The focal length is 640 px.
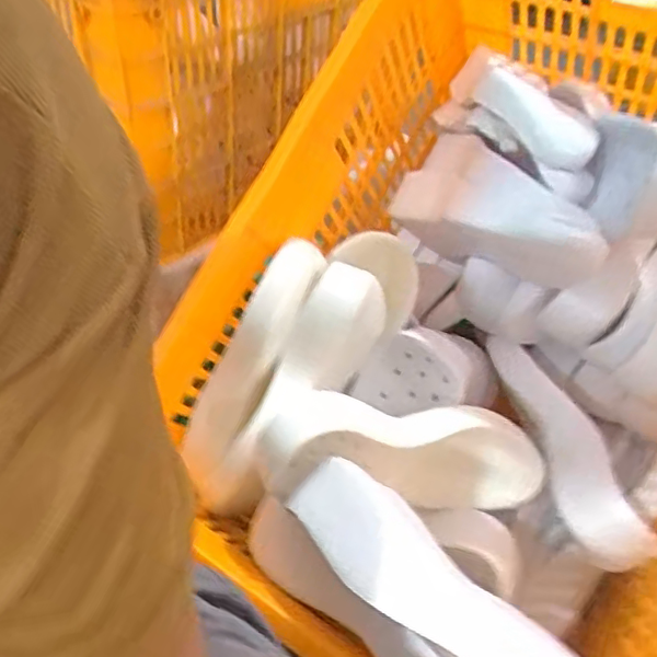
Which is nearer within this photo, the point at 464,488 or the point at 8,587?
the point at 8,587

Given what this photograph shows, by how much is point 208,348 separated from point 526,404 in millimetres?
352

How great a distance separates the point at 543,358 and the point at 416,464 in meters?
0.273

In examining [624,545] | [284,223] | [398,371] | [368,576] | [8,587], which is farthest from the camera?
[284,223]

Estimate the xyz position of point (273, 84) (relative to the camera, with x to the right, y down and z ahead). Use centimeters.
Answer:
(-8.1, -35.5, 92.6)

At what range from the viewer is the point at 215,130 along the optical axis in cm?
88.6

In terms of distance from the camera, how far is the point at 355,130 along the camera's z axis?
67.9cm

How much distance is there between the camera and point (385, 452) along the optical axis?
1.892 feet

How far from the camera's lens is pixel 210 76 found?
2.704ft

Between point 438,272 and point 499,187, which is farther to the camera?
point 438,272

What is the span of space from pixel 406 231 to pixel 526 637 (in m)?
0.498

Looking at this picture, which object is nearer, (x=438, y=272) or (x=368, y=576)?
(x=368, y=576)

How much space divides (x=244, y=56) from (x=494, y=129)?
1.323ft

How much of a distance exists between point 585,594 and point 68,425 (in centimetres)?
65.5

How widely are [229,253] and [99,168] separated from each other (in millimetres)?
456

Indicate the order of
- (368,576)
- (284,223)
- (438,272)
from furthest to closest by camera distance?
1. (284,223)
2. (438,272)
3. (368,576)

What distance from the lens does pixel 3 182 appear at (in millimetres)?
160

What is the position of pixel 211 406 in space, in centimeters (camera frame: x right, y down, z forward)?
(-11.5, 7.7, 62.6)

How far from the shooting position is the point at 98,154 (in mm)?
191

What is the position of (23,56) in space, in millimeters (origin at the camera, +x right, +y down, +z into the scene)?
(-79, -70, 165)

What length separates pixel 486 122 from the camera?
635 mm

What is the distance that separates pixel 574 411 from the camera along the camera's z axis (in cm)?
67.8

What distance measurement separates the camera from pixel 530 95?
62.2 centimetres
